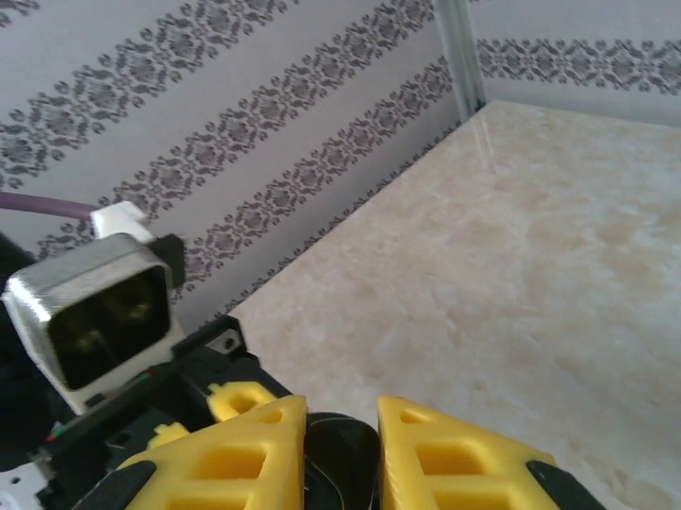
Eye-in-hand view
- Tell me the distance between the camera and the spot at pixel (243, 266). In cm, please.
= 72.5
- If I'm looking through this camera, how far away is the spot at pixel (301, 63)? In cm, please.
= 63.5
- Please tell me the depth of the spot at pixel (13, 351) as seen from the camera. In cm, please.
= 19.8
